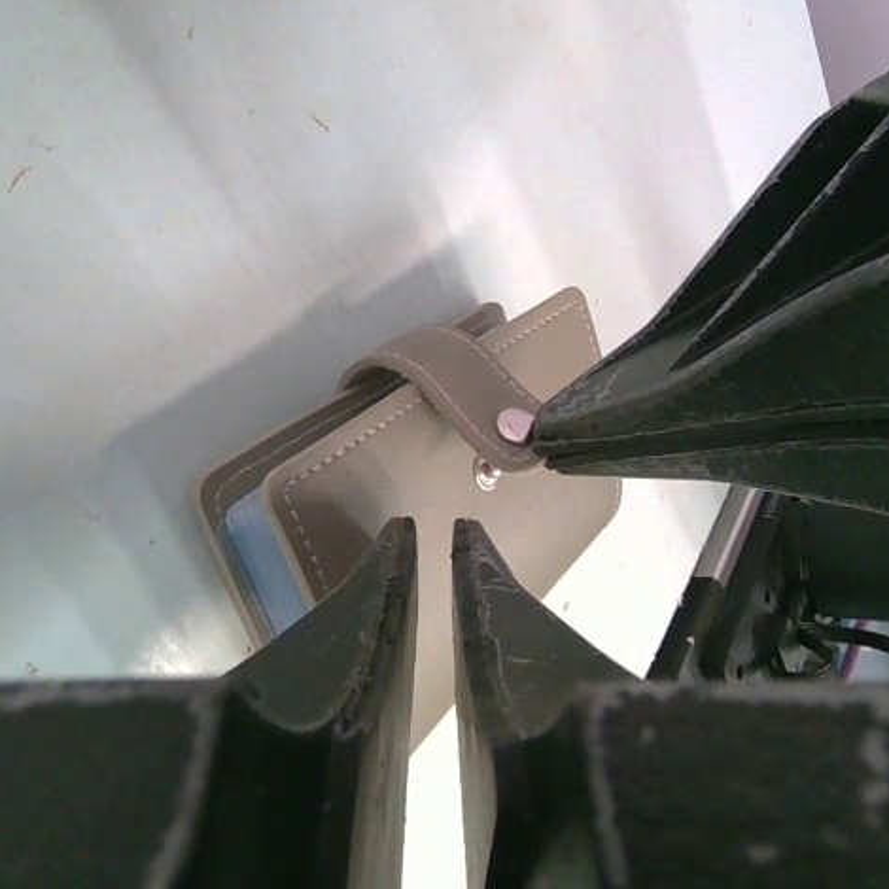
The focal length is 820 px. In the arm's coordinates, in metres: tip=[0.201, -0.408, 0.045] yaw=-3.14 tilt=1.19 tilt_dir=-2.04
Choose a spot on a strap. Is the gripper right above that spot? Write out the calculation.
Strap: at (439, 358)
Spot straight below the gripper: (432, 534)
Gap right in the image ≈ 0.006 m
Gap up in the image ≈ 0.035 m
Image right, in the arm's axes = (cos(yaw), sin(yaw)) = (cos(-3.14), sin(-3.14)) = (-1.000, -0.002)
Image up, in the arm's axes = (-sin(yaw), cos(yaw)) = (0.002, -1.000)
Move = gap right × image right + gap up × image up = 0.006 × (-1.000, -0.002) + 0.035 × (0.002, -1.000) = (-0.006, -0.035) m
Goal = tip + move = (0.201, -0.408) + (-0.006, -0.035) = (0.195, -0.443) m
Length of the move = √((-0.006)² + (-0.035)²) = 0.036 m
Lined up (within 0.02 m)? 0.036 ≥ 0.02, so no
